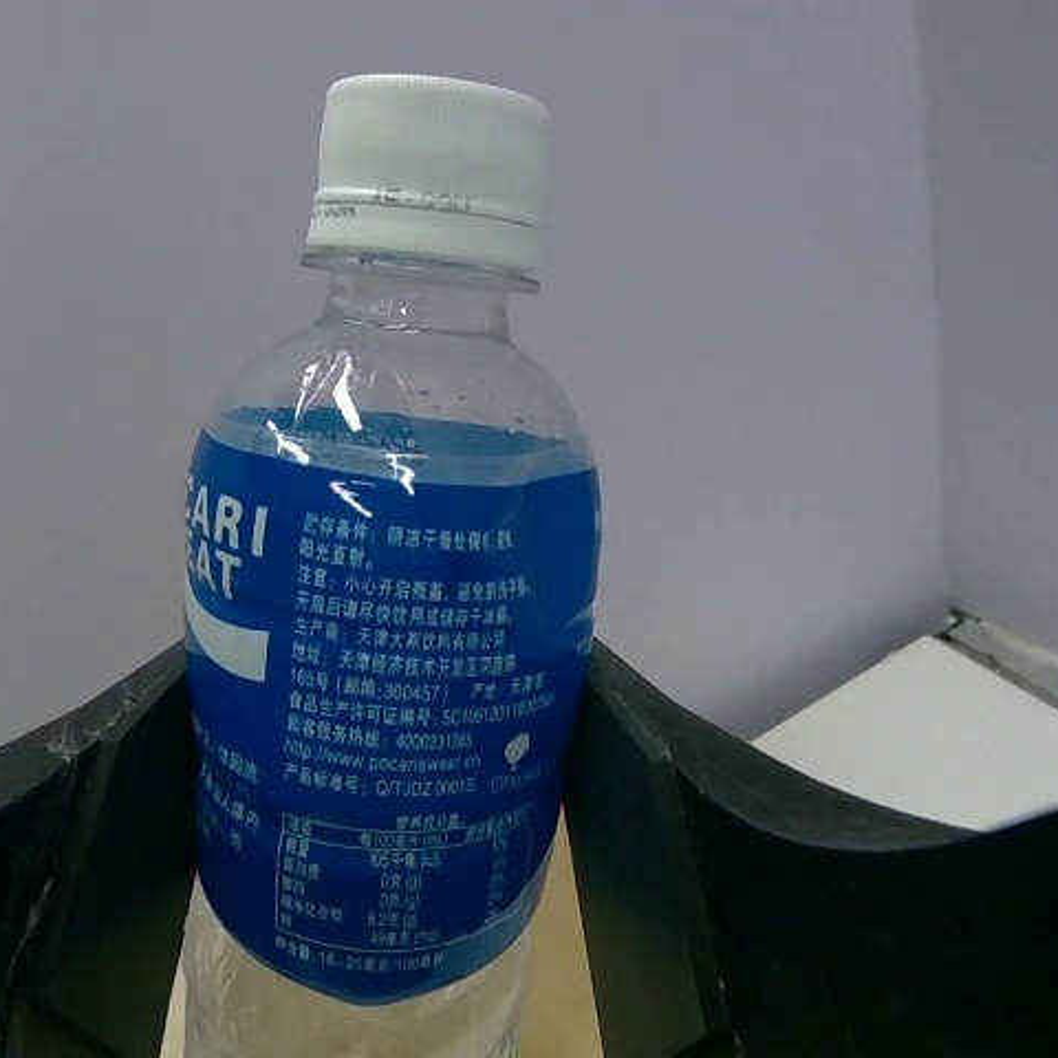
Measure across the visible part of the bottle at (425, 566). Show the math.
Physical size ≈ 5.1 cm
Edges: (188, 565), (595, 567)
Apparent size = √((595 − 188)² + (567 − 565)²) = 407 px
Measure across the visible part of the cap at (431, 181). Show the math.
Physical size ≈ 2.1 cm
Edges: (422, 257), (444, 77)
Apparent size = √((444 − 422)² + (257 − 77)²) = 181 px
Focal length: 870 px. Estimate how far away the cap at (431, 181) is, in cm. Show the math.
Depth = focal length × physical size / apparent size = 870 × 2.1 / 181 = 10.1 cm
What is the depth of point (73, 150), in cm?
35.2
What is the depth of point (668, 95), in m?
0.43
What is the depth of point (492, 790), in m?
0.10
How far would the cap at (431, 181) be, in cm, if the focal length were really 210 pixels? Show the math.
Depth = focal length × physical size / apparent size = 210 × 2.1 / 181 = 2.4 cm
